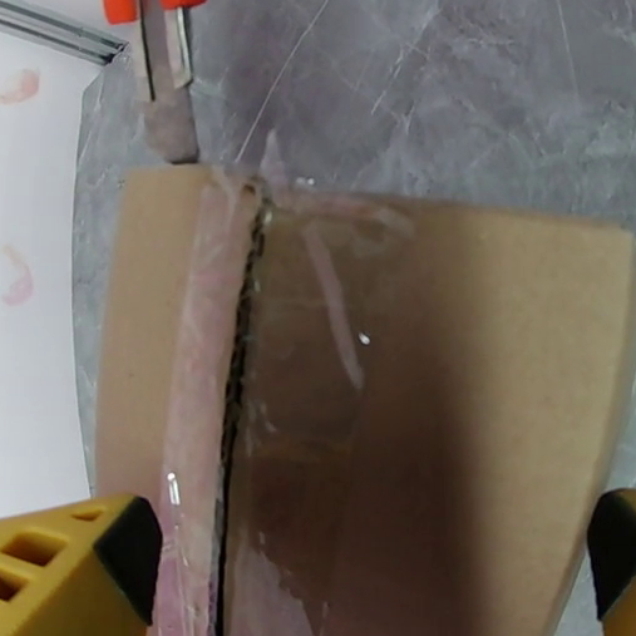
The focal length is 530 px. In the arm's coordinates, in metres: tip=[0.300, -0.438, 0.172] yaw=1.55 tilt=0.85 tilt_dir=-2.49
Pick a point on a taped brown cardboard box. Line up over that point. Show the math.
Taped brown cardboard box: at (440, 358)
Where the gripper would land: (392, 524)
Offset right in the picture ≈ 0.010 m
Offset up in the picture ≈ 0.032 m
Picture right, in the arm's axes = (cos(yaw), sin(yaw)) = (cos(1.55), sin(1.55)) = (0.021, 1.000)
Picture up, in the arm's axes = (-sin(yaw), cos(yaw)) = (-1.000, 0.021)
Move = offset right × picture right + offset up × picture up = 0.010 × (0.021, 1.000) + 0.032 × (-1.000, 0.021) = (-0.032, 0.011) m
Goal = tip + move = (0.300, -0.438) + (-0.032, 0.011) = (0.268, -0.427) m
Length of the move = √((-0.032)² + 0.011²) = 0.034 m
Lined up already (within 0.02 m)? 0.034 ≥ 0.02, so no
